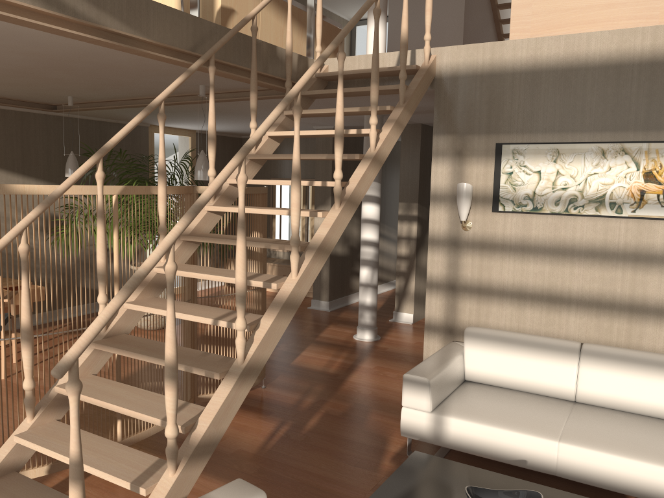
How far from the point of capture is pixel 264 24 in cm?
579

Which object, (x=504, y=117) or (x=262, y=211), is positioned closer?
(x=262, y=211)

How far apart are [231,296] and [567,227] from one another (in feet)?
18.0

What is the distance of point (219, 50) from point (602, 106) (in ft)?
8.30

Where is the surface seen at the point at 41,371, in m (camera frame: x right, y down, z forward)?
(-2.51, 1.06, 4.97)

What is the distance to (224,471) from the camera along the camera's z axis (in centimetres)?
336

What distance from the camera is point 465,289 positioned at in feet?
14.1

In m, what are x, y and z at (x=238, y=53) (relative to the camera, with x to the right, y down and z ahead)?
(-0.65, -1.35, 3.97)

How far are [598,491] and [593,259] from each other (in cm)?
145

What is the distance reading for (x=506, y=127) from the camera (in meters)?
4.06

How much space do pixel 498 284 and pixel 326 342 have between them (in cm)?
243

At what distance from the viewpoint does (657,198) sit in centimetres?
362

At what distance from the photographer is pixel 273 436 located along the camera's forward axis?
3825 mm

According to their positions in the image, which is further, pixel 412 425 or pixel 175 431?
pixel 412 425

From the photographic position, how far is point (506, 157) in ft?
13.3

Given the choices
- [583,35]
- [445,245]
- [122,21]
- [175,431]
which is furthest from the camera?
[445,245]

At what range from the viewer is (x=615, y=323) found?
150 inches

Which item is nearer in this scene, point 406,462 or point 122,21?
point 406,462

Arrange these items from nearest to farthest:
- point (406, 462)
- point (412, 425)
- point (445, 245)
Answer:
1. point (406, 462)
2. point (412, 425)
3. point (445, 245)

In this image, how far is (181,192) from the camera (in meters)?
3.71

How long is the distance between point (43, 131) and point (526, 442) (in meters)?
5.94

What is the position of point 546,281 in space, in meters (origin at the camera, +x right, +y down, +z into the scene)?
(1.50, 0.22, 4.01)

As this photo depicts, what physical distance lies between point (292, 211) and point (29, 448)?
5.48ft
